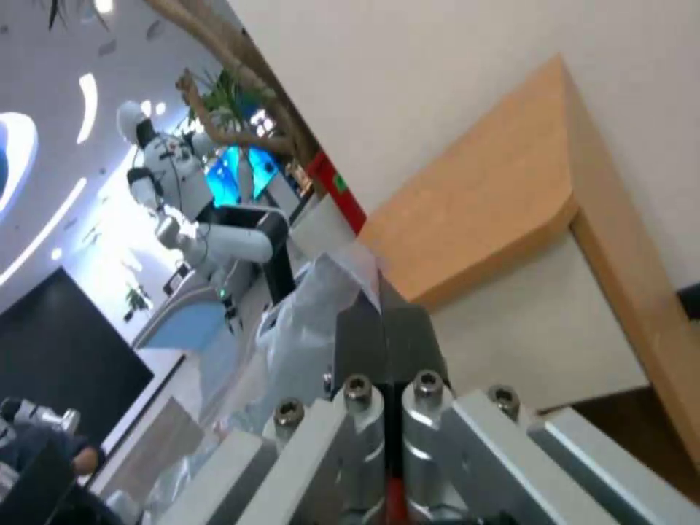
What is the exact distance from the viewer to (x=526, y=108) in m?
0.460

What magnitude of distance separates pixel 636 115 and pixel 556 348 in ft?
1.175

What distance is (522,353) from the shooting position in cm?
36.9

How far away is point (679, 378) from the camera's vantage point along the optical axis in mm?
353

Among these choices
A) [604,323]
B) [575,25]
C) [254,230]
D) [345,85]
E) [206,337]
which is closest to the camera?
[604,323]

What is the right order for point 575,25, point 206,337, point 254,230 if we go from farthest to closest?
point 206,337 → point 254,230 → point 575,25

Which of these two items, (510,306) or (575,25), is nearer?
(510,306)

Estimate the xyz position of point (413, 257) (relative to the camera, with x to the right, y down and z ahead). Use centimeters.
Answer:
(7.6, -0.6, 44.5)

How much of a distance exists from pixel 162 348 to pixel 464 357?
20.706 feet

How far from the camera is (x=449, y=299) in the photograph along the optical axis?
1.206 ft

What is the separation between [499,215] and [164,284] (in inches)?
243.63

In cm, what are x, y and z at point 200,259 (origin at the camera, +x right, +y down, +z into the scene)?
(-77.8, -1.3, 182.2)

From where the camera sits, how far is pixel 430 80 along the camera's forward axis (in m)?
0.606

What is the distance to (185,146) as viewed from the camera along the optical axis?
1.913 m

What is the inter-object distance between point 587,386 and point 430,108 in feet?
1.364

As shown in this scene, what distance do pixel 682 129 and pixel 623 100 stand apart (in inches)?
3.31

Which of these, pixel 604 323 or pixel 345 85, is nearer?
pixel 604 323

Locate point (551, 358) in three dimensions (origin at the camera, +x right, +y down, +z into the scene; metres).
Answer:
(0.201, 0.072, 0.358)

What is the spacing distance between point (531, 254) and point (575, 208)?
4.6 cm

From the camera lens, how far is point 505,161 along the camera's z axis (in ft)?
1.334

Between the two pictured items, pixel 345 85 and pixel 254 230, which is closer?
pixel 345 85

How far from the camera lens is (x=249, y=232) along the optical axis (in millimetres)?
1872

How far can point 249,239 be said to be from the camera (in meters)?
1.868
